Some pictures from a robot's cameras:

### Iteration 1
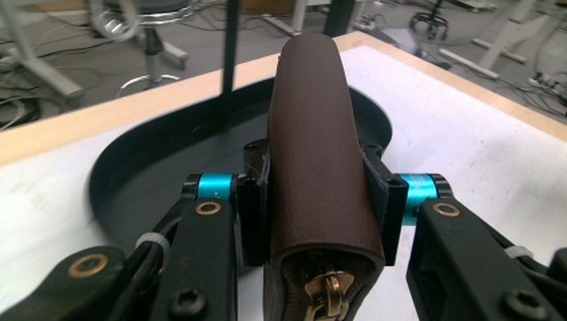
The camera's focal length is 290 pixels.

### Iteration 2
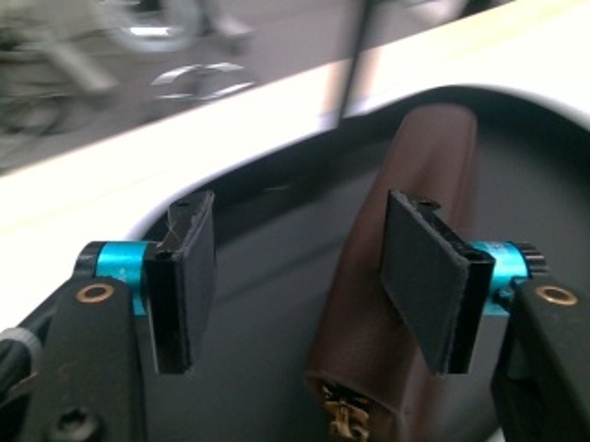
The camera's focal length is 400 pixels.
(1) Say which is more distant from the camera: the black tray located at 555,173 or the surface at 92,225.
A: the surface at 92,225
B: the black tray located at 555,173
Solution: B: the black tray located at 555,173
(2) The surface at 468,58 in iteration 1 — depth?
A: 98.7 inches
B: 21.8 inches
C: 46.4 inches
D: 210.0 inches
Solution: A: 98.7 inches
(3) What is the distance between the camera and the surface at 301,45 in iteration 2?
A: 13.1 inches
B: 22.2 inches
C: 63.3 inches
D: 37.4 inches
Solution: C: 63.3 inches
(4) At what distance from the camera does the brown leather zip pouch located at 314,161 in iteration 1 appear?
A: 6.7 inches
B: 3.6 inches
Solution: B: 3.6 inches
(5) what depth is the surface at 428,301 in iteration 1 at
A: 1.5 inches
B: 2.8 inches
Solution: B: 2.8 inches
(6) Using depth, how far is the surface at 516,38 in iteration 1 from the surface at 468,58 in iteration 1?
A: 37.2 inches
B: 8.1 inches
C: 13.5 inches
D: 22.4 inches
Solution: C: 13.5 inches
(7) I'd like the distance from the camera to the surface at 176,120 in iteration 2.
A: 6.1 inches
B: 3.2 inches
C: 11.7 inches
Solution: C: 11.7 inches
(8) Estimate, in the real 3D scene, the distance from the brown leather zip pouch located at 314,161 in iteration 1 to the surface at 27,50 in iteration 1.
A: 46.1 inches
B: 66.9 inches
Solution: B: 66.9 inches
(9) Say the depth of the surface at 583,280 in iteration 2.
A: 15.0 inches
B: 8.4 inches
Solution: B: 8.4 inches
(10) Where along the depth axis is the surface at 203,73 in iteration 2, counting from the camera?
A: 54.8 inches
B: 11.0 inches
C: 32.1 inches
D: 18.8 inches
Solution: A: 54.8 inches
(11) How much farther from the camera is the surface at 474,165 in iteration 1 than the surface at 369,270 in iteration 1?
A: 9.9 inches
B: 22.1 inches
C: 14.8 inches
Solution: A: 9.9 inches
